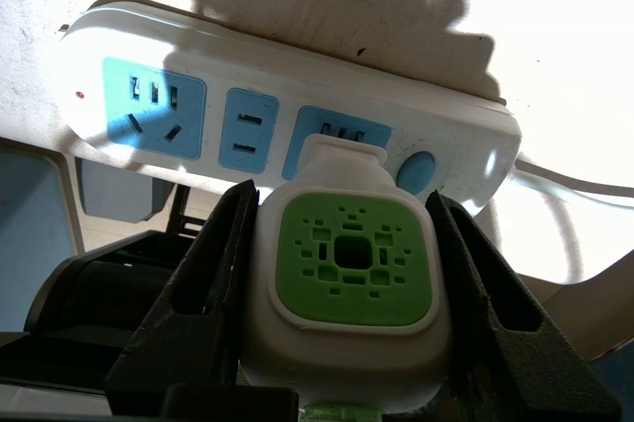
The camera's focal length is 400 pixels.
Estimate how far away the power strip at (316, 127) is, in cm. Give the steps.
Actual size ≈ 17.0 cm
Edge pixels: (54, 62), (506, 174)
Size in pixels = √((506 − 54)² + (174 − 62)²) = 466 px
Distance = focal length × actual size / size in pixels = 400 × 17.0 / 466 = 14.6 cm
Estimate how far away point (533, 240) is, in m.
0.22
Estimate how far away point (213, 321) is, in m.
0.07
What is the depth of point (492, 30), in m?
0.15
